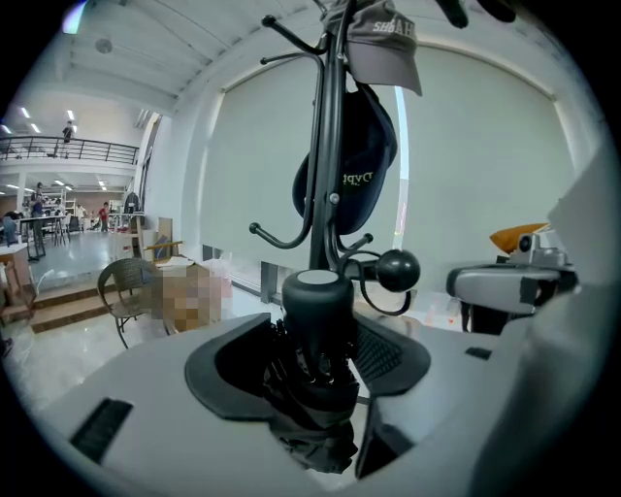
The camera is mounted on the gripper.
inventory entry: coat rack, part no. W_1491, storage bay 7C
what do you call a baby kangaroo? a baby kangaroo is called a joey.
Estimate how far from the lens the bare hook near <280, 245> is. approximately 0.23 m
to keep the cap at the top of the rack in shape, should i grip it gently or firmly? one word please gently
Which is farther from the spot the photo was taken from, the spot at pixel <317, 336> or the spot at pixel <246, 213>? the spot at pixel <246, 213>
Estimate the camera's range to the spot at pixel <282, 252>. approximately 0.94 m
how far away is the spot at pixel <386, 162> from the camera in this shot approximately 0.17 m
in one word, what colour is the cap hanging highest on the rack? grey
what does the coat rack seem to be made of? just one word metal
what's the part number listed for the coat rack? the part number listed is W_1491.
